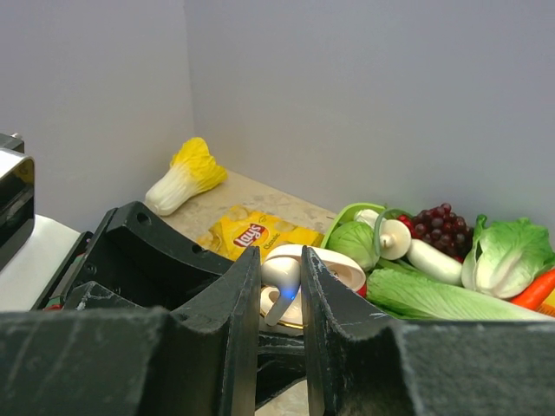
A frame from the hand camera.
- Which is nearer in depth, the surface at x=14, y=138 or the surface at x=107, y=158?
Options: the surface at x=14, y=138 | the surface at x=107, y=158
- the surface at x=14, y=138
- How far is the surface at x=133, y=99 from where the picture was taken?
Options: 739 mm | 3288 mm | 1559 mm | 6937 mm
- 739 mm
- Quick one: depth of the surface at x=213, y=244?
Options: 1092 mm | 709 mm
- 709 mm
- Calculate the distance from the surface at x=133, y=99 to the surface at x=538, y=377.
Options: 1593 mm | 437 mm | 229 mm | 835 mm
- 835 mm
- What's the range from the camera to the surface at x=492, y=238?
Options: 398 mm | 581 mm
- 581 mm
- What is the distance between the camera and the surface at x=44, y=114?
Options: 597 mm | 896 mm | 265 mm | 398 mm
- 597 mm
